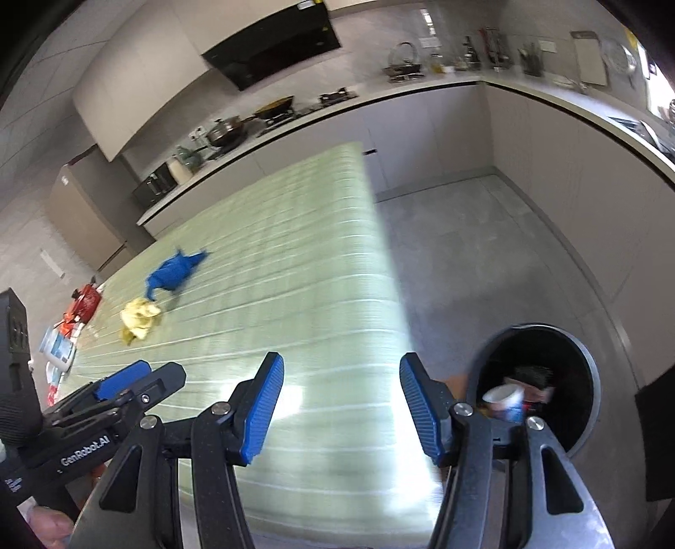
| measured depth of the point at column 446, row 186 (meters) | 1.7 |
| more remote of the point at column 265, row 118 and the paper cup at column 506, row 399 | point at column 265, row 118 |
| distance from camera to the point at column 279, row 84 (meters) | 1.5 |
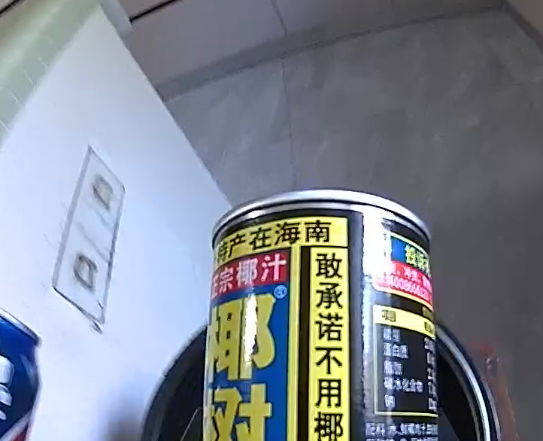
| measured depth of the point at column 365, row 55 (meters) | 1.7 |
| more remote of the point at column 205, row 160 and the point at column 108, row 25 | point at column 205, row 160 |
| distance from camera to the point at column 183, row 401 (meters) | 0.3 |
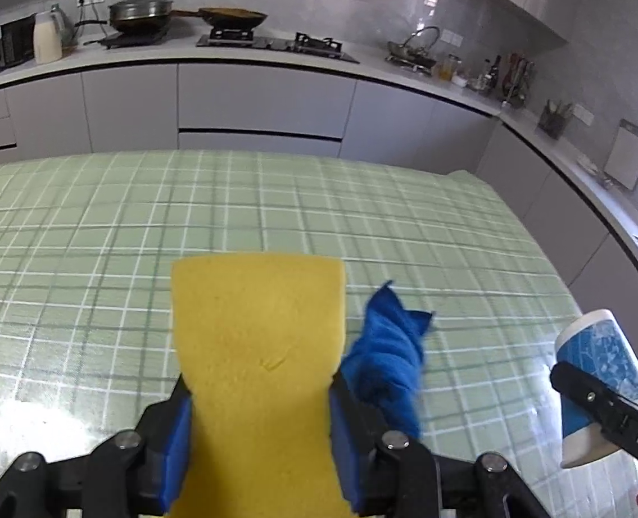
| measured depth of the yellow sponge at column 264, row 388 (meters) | 0.1 |
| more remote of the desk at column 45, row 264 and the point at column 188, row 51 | point at column 188, row 51 |
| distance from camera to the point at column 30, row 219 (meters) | 0.3 |
